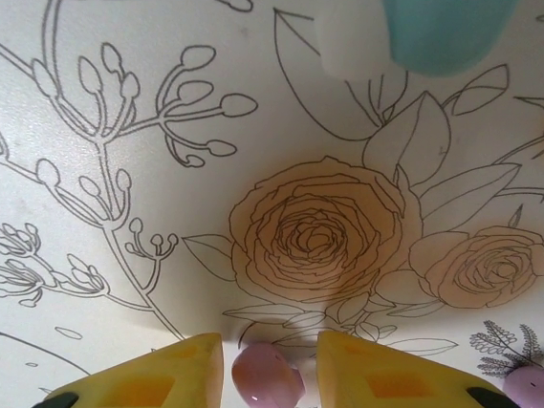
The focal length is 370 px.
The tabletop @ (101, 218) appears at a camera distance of 74 mm.
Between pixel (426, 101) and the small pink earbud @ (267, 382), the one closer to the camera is pixel (426, 101).
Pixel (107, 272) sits 82 mm from the camera.
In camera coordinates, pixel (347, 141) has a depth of 66 mm.
